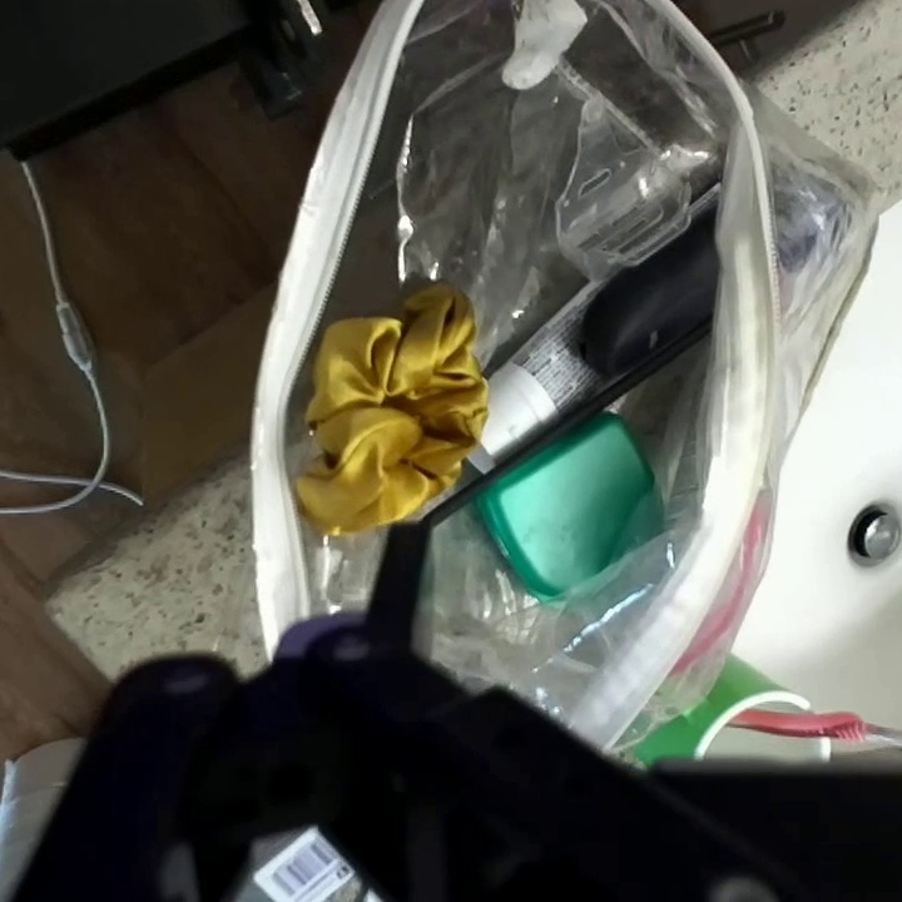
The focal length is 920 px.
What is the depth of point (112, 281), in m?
1.124
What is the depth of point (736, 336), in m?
0.248
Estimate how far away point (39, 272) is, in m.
1.080
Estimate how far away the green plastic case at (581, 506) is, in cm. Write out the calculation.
Physical size ≈ 8.0 cm
Edge pixels: (501, 554), (649, 467)
Size in the image = √((649 - 501)² + (554 - 467)²) = 172 px
Distance = focal length × physical size / size in the image = 920 × 8.0 / 172 = 42.8 cm
